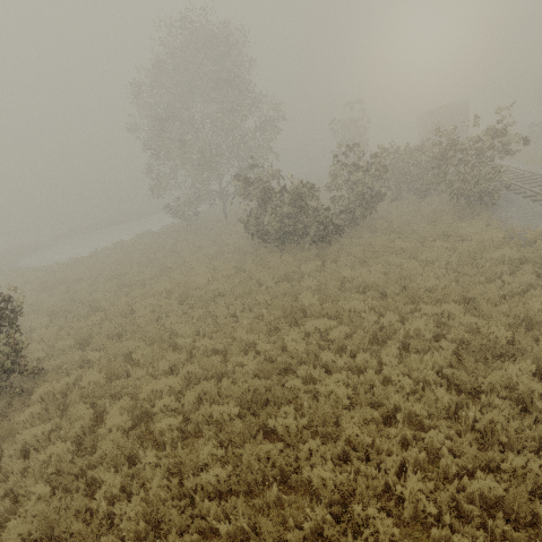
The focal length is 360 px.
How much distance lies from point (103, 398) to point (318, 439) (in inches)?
212

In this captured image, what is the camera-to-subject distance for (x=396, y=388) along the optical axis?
7.35 meters

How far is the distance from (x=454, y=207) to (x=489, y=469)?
16357 mm

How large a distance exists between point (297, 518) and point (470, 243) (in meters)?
11.5

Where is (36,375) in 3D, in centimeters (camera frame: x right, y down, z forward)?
(-683, 304, 982)

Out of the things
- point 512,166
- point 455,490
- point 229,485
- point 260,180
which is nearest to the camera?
point 455,490

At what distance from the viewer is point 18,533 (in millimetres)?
5127

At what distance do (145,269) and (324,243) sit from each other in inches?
390

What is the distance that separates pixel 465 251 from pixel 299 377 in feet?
26.7

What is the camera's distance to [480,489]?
16.1 feet

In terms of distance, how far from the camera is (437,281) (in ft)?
36.5

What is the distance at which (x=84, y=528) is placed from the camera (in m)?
4.69

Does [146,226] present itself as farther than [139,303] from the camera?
Yes

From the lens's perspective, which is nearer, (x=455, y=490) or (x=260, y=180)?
(x=455, y=490)

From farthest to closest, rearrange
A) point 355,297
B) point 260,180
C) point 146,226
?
1. point 146,226
2. point 260,180
3. point 355,297

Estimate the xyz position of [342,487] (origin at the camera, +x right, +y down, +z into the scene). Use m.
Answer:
(1.00, 3.08, 4.96)

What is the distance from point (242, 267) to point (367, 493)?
1276cm

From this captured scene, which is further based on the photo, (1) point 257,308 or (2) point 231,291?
(2) point 231,291

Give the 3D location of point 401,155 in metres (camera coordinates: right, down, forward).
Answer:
(8.08, -7.12, 24.30)

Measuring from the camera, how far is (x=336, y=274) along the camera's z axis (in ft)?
43.2

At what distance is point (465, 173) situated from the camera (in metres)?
18.0

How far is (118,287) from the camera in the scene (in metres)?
17.1

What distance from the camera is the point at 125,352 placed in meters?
10.7
